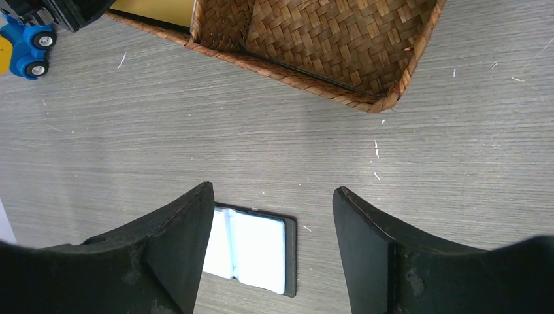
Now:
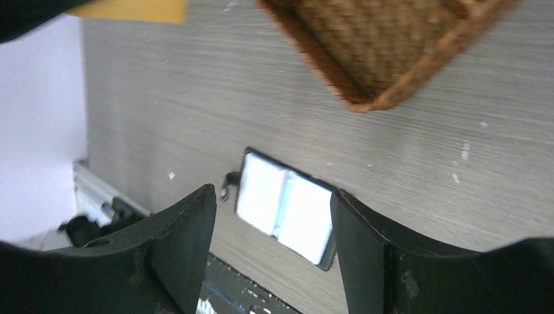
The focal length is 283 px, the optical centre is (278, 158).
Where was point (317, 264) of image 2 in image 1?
[283, 293]
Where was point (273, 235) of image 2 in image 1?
[233, 276]
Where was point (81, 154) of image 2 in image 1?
hidden
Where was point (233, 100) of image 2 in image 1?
[153, 153]
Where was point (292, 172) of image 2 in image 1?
[231, 210]
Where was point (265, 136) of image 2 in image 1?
[195, 181]
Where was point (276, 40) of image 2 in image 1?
[176, 86]
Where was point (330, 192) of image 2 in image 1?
[272, 220]
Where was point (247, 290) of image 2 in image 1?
out of view
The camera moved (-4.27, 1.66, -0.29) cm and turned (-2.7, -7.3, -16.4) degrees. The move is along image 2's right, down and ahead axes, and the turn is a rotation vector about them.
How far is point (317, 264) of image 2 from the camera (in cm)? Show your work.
Match in image 1: (283, 293)
Lens distortion: small
Corrected for the turn = (283, 293) rotated by (2.7, 7.3, 16.4) degrees = (282, 278)
Parallax in x = 282 - 317 = -35 px
Pixels from centre = 282 - 278 = 4 px
Depth = (focal length * move right - pixels from centre * move ahead) / parallax = (283 * (-4.27) - 4 * (-0.29)) / (-35) = (-1208.41 - (-1.16)) / (-35) = -1207.25 / (-35) = 34.5 cm
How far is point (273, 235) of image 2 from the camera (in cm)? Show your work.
Match in image 1: (233, 276)
Lens distortion: small
Corrected for the turn = (233, 276) rotated by (2.7, 7.3, 16.4) degrees = (241, 247)
Parallax in x = 241 - 273 = -32 px
Pixels from centre = 241 - 278 = -37 px
Depth = (focal length * move right - pixels from centre * move ahead) / parallax = (283 * (-4.27) - (-37) * (-0.29)) / (-32) = (-1208.41 - 10.73) / (-32) = -1219.14 / (-32) = 38.1 cm
